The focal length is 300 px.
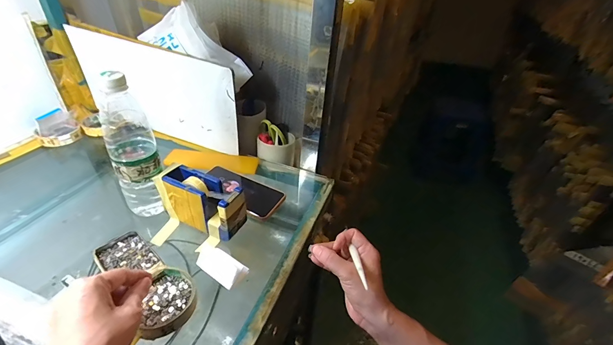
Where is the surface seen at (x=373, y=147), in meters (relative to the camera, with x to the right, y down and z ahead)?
(0.298, -0.110, 1.324)

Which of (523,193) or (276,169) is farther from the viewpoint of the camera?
(523,193)

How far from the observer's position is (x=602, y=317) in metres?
0.776

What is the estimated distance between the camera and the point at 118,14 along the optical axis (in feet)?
2.641

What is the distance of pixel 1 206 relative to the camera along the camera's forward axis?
0.651 metres

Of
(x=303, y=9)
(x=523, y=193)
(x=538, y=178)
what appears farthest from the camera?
(x=523, y=193)

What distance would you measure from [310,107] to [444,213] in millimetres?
1335

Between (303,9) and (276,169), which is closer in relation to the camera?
(303,9)

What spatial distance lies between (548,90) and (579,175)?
32.18 inches

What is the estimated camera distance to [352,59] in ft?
1.798

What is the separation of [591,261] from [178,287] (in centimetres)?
105.7

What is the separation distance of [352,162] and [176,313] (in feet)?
3.090

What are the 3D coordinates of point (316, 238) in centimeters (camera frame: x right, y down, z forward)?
(1.8, 12.0, 53.5)

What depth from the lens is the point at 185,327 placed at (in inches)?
20.46

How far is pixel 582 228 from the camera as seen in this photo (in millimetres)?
1024

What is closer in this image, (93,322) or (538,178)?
(93,322)

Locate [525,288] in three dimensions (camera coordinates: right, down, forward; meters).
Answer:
(0.749, 0.397, 1.016)

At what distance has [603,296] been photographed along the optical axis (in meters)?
0.782

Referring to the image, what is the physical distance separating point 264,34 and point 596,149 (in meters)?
1.176

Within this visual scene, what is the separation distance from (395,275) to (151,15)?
182.0cm

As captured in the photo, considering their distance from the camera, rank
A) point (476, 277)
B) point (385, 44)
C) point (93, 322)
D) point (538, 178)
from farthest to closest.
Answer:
point (476, 277), point (538, 178), point (385, 44), point (93, 322)

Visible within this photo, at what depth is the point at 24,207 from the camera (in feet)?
2.244

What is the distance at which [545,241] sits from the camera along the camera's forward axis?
1178 millimetres
